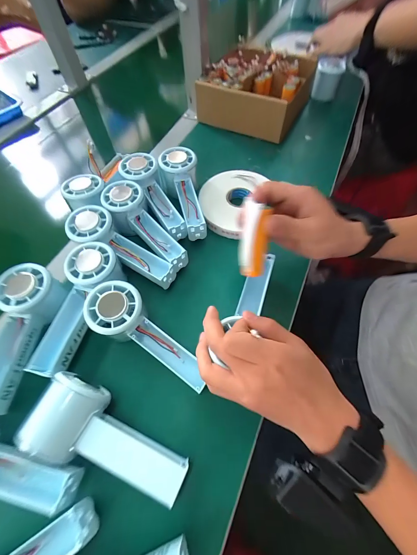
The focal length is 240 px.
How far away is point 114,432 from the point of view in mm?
215

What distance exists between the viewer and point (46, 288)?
0.870 feet

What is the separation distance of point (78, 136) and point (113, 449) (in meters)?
2.60

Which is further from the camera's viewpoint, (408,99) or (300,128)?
(408,99)

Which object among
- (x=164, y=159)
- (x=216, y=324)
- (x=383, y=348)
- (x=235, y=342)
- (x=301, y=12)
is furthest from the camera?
(x=301, y=12)

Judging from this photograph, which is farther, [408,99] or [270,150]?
[408,99]

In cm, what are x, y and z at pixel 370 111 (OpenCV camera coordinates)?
(40.4, -41.4, 59.3)

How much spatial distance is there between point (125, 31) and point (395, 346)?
1.17 metres

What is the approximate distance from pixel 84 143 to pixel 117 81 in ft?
4.26

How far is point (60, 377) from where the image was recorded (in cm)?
22.1

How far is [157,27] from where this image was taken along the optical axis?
80.6 centimetres

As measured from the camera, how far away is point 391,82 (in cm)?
54.1

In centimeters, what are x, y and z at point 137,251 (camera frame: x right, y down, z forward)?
(-9.6, -3.5, 32.2)

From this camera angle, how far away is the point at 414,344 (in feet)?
0.97

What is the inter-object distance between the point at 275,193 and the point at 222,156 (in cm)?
25.1

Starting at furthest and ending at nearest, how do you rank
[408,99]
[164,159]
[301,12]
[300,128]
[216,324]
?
1. [301,12]
2. [408,99]
3. [300,128]
4. [164,159]
5. [216,324]

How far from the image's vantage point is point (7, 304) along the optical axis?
0.25m

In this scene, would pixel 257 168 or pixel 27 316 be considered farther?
pixel 257 168

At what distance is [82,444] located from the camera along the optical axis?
0.21m

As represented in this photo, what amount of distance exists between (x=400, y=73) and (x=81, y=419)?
2.796ft

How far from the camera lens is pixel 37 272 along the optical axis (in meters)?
0.27

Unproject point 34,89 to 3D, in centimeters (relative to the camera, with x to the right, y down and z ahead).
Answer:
(-44.9, -48.6, 61.5)

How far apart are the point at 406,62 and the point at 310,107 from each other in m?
0.21
